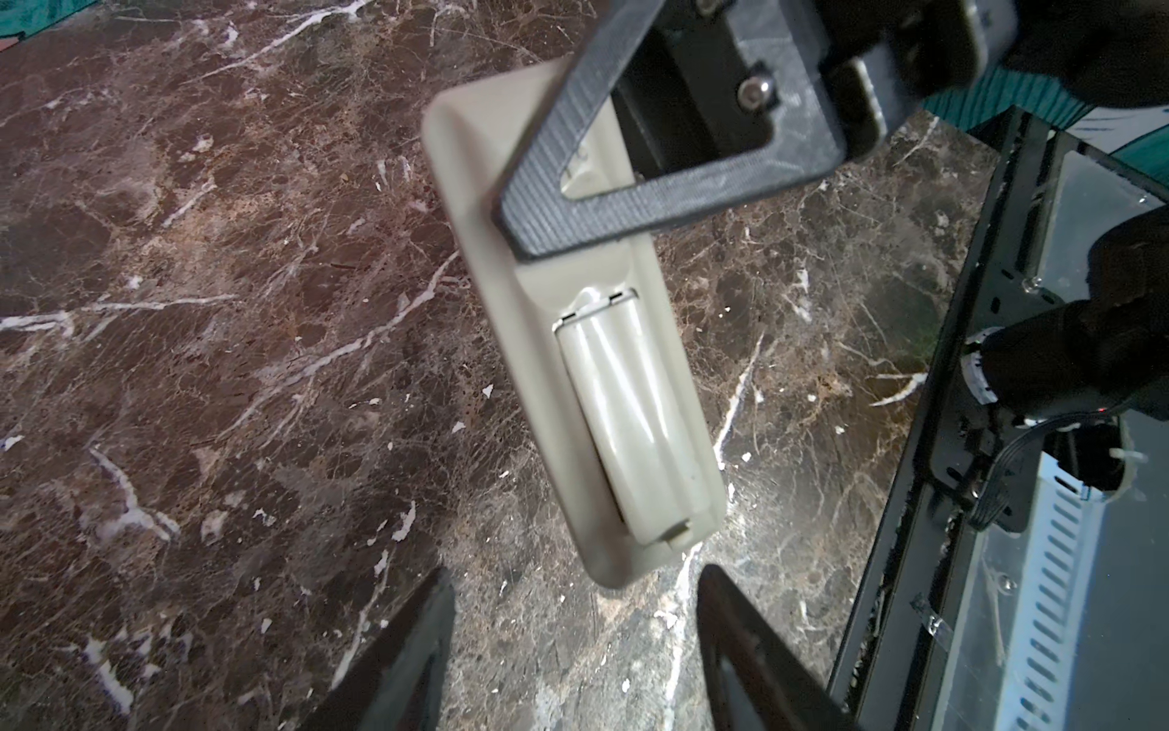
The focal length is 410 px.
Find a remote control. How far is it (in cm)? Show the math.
Location: (588, 271)
Endpoints: (501, 351), (665, 287)
Size in the image = √((665 − 501)² + (351 − 287)²) = 176 px
True size ≈ 4.7 cm
Distance from the camera = focal length × true size / size in the image = 410 × 4.7 / 176 = 10.9 cm
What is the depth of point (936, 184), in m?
0.375
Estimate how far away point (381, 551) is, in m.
0.231
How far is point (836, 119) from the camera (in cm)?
9.4
